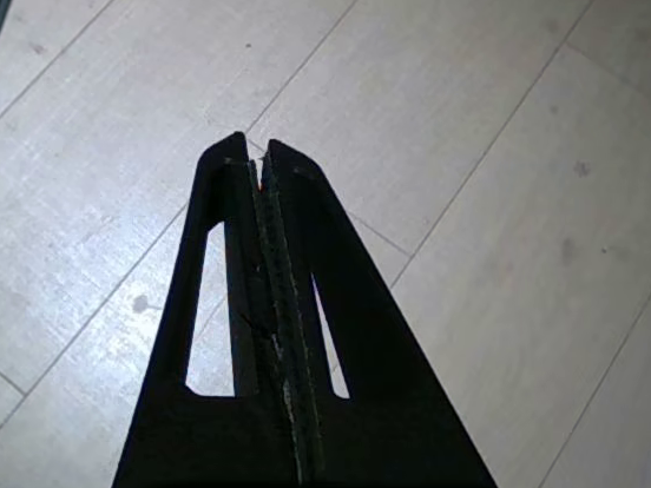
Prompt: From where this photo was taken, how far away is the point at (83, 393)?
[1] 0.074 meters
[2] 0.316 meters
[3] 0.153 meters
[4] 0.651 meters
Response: [4] 0.651 meters

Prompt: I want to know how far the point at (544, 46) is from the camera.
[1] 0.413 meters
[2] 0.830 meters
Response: [2] 0.830 meters

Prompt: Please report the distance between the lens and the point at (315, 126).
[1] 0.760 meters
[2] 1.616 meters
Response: [1] 0.760 meters

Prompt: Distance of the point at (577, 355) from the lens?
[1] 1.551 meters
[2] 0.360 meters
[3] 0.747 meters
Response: [3] 0.747 meters

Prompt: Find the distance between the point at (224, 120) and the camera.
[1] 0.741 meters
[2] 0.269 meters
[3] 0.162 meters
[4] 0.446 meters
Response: [1] 0.741 meters

